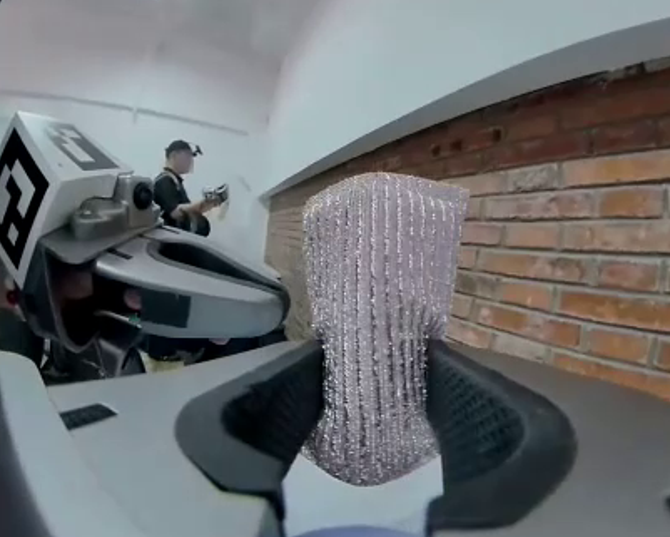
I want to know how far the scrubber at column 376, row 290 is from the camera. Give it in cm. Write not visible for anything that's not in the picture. 9.8
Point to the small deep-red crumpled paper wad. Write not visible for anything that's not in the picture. not visible
